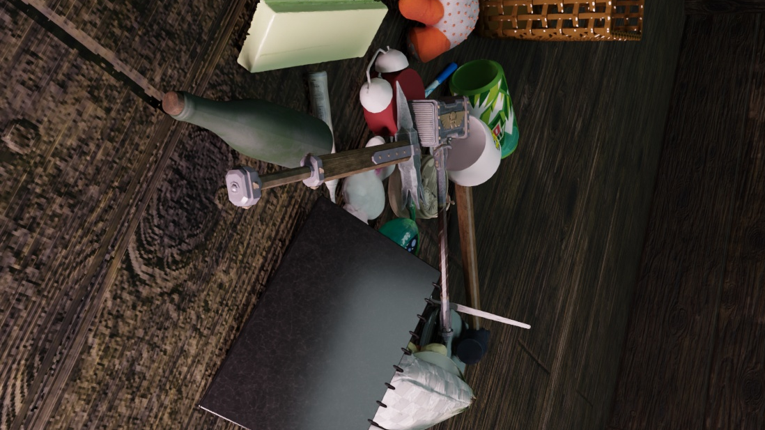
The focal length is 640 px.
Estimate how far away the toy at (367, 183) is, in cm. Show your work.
Edges: (385, 140), (343, 207)
Actual size across the line of sight ≈ 9.3 cm
Apparent size = sqrt((385 - 343)^2 + (207 - 140)^2) = 79 px
Depth = focal length * actual size / apparent size = 640 * 9.3 / 79 = 75.3 cm
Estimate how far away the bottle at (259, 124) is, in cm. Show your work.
Edges: (163, 100), (332, 151)
Actual size across the line of sight ≈ 15.6 cm
Apparent size = sqrt((332 - 163)^2 + (151 - 100)^2) = 177 px
Depth = focal length * actual size / apparent size = 640 * 15.6 / 177 = 56.4 cm
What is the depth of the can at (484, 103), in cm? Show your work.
Edges: (457, 68), (518, 144)
Actual size across the line of sight ≈ 14.9 cm
Apparent size = sqrt((518 - 457)^2 + (144 - 68)^2) = 97 px
Depth = focal length * actual size / apparent size = 640 * 14.9 / 97 = 98.3 cm
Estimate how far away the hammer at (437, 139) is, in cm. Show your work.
Edges: (418, 99), (451, 332)
Actual size across the line of sight ≈ 30.3 cm
Apparent size = sqrt((451 - 418)^2 + (332 - 99)^2) = 235 px
Depth = focal length * actual size / apparent size = 640 * 30.3 / 235 = 82.5 cm
